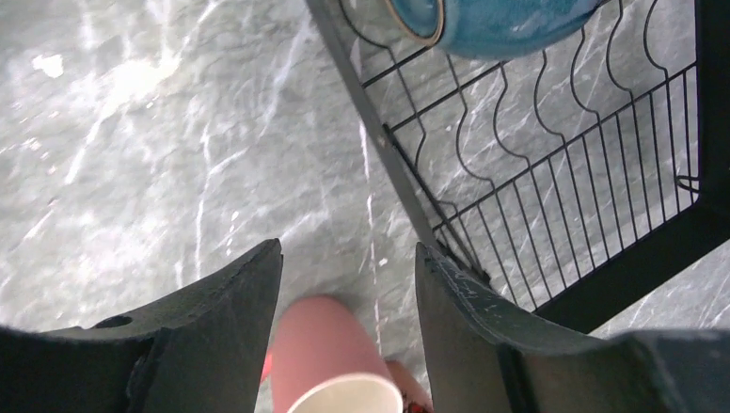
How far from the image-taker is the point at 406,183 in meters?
0.324

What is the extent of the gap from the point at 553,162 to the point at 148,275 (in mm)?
344

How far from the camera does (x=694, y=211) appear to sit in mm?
405

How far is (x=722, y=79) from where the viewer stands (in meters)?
0.336

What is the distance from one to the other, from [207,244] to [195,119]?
0.090 meters

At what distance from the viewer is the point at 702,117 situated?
365 mm

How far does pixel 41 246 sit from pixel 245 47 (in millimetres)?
183

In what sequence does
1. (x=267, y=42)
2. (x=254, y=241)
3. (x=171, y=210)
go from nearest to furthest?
(x=267, y=42) < (x=171, y=210) < (x=254, y=241)

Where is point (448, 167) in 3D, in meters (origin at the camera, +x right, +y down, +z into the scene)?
(0.068, -0.031, 0.330)

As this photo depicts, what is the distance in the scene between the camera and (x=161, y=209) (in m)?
0.273

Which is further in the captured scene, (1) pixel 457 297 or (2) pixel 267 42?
(2) pixel 267 42

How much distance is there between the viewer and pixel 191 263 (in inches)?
11.58

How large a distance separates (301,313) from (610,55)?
1.093ft

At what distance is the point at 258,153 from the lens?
0.915ft

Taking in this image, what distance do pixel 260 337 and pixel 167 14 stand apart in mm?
205

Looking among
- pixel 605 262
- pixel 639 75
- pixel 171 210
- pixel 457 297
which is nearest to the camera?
pixel 457 297

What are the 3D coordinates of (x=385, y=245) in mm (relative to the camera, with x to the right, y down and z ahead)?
(17, 32, 340)

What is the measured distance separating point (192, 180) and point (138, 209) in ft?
0.130

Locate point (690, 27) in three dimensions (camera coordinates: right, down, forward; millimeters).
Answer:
(287, -158, 354)

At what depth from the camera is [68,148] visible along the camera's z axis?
242 millimetres

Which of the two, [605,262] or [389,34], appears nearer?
[389,34]

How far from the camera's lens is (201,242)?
0.952ft

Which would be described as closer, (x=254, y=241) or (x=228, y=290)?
(x=228, y=290)
